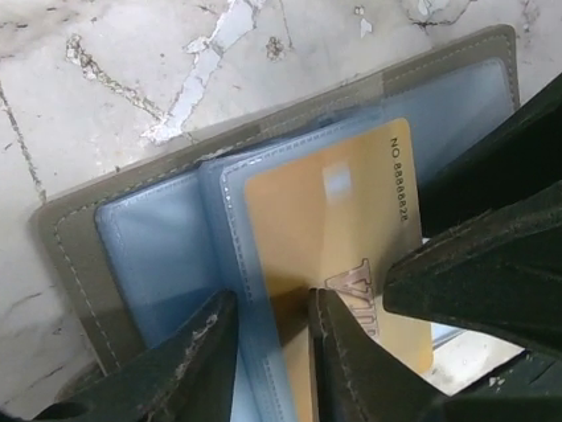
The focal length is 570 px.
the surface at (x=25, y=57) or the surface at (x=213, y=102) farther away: surface at (x=213, y=102)
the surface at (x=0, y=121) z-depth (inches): 4.6
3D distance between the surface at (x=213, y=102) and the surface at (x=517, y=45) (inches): 4.7
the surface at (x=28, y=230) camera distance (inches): 5.0
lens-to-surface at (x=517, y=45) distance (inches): 7.9
